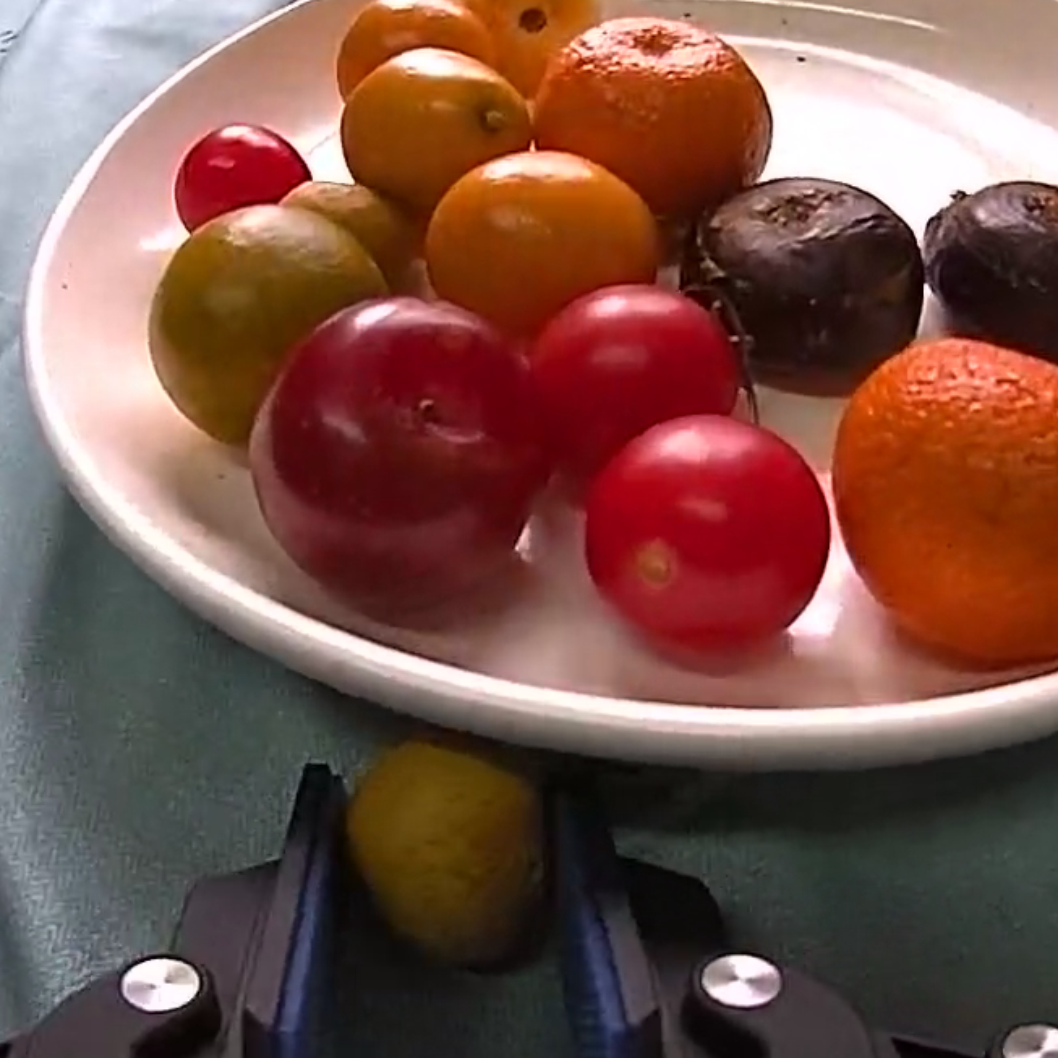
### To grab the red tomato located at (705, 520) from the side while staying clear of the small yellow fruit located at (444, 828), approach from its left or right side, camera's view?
right

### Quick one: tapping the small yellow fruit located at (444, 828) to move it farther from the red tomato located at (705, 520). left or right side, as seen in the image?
right

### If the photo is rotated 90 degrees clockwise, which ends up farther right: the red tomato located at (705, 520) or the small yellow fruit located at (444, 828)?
the red tomato

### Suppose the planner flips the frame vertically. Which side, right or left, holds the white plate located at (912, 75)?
right

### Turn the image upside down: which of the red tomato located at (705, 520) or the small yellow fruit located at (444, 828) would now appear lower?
the red tomato

